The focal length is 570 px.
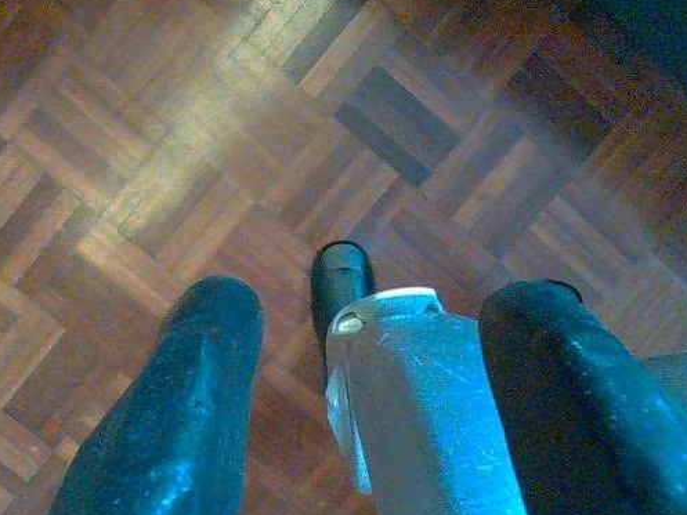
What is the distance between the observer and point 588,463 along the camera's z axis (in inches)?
2.52

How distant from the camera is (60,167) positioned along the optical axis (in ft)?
2.04

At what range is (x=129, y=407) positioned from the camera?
0.06 m

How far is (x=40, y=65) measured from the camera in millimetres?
612

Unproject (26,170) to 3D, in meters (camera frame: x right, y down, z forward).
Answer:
(-0.359, -0.098, 0.620)

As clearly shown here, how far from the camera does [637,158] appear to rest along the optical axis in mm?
659

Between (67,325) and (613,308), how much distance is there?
645mm

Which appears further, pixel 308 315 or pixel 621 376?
pixel 308 315

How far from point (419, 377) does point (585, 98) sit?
0.59 metres

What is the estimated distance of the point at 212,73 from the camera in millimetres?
623

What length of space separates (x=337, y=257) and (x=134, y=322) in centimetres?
24.7

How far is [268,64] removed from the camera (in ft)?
2.05

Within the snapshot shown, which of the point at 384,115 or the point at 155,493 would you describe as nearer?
the point at 155,493

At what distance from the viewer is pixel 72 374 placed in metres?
0.64

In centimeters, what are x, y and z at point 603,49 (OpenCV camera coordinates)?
(29.3, -23.6, 64.3)

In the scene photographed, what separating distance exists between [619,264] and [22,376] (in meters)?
0.72

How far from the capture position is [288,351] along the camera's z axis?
648mm

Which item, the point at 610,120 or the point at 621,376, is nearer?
the point at 621,376

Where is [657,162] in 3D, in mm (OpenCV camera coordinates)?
(365, -111, 660)

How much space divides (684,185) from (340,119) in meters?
0.41
